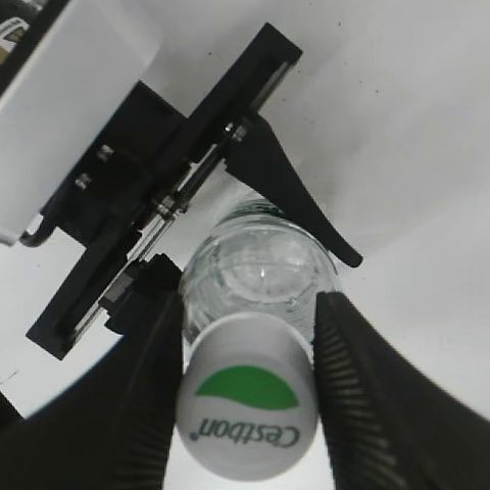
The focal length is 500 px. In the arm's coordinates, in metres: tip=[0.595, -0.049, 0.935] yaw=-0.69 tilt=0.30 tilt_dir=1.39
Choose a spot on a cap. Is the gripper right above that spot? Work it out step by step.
Cap: pixel (245, 413)
Where the gripper would land: (250, 331)
Offset right in the picture ≈ 0.001 m
Offset up in the picture ≈ -0.012 m
Picture right, in the arm's axes = (cos(yaw), sin(yaw)) = (cos(-0.69), sin(-0.69)) = (0.771, -0.637)
Picture up, in the arm's axes = (-sin(yaw), cos(yaw)) = (0.637, 0.771)
Move = offset right · picture right + offset up · picture up = 0.001 · (0.771, -0.637) + (-0.012) · (0.637, 0.771) = (-0.007, -0.010) m
Goal = tip + move = (0.595, -0.049) + (-0.007, -0.010) = (0.588, -0.059) m
Distance to move = √((-0.007)² + (-0.010)²) = 0.012 m
Lined up (within 0.02 m)? 0.012 < 0.02, so yes
